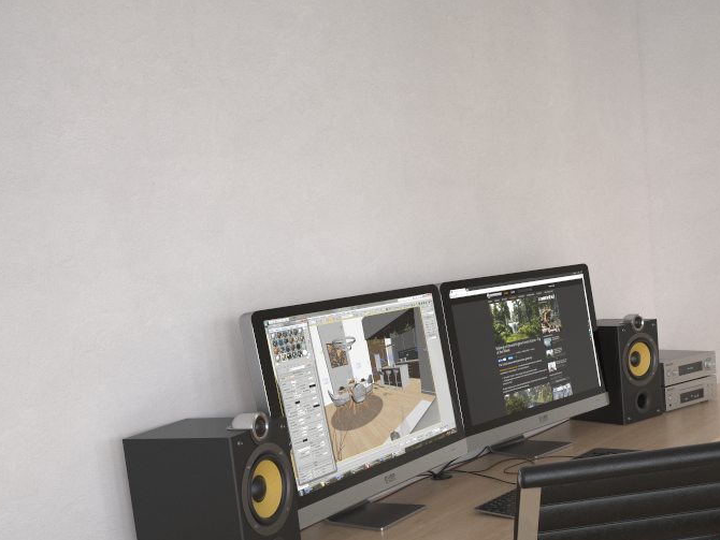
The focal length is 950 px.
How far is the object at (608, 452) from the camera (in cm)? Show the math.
Opposite edges: (572, 458), (635, 450)
True size ≈ 17.6 cm
Size in pixels = √((635 − 572)² + (458 − 450)²) = 64 px
Distance from the camera = focal length × true size / size in pixels = 950 × 17.6 / 64 = 261.2 cm
